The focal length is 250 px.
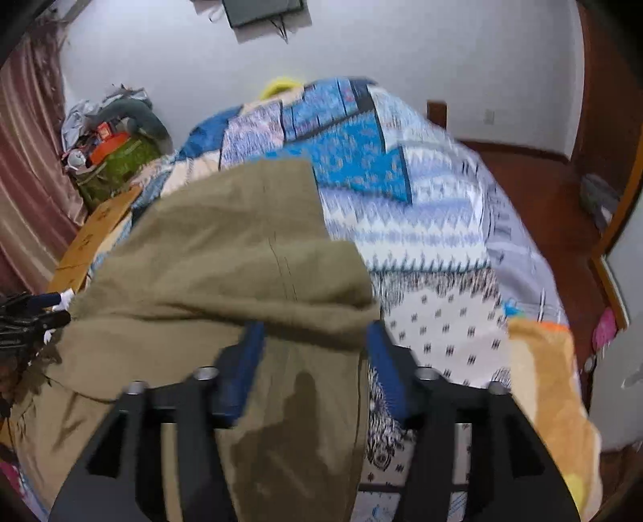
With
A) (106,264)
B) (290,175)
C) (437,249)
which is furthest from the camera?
(290,175)

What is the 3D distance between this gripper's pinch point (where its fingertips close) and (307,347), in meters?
0.04

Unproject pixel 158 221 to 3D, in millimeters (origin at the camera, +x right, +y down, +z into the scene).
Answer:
(-153, -45, 207)

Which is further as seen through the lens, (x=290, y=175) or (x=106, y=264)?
(x=290, y=175)

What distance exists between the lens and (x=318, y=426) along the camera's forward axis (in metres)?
0.13

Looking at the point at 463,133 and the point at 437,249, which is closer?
the point at 437,249

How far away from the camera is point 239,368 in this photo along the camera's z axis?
78 millimetres

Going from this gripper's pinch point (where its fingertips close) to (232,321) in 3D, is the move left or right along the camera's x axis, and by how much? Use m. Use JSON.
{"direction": "left", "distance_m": 0.060}

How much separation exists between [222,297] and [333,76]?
4.592 ft

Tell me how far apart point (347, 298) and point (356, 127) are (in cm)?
40.3

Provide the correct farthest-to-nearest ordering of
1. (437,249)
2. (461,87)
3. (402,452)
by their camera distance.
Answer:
(461,87), (437,249), (402,452)

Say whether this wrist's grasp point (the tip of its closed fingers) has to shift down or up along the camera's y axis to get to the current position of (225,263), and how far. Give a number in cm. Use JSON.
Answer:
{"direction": "up", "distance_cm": 3.9}

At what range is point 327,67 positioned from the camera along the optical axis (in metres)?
1.02

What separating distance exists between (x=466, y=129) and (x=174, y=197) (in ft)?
5.50

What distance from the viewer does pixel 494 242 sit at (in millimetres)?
246

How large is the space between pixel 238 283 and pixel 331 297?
6.7cm

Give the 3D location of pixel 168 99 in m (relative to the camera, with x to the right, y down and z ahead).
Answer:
(-0.957, -1.092, 1.137)

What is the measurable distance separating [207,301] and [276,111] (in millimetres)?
585

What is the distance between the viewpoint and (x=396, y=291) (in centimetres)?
24.0

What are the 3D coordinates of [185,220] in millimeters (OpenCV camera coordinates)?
(-127, -46, 218)

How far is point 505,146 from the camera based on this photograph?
1.17 m

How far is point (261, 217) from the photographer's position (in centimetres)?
24.7

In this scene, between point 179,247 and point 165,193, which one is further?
point 165,193

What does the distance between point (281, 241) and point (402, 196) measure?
0.19 metres

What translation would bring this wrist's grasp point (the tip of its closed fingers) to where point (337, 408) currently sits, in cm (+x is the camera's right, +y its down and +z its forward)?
(1.4, 5.6, 1.4)

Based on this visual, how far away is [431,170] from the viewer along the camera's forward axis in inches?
12.38

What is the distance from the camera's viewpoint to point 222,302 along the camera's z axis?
16.6 cm
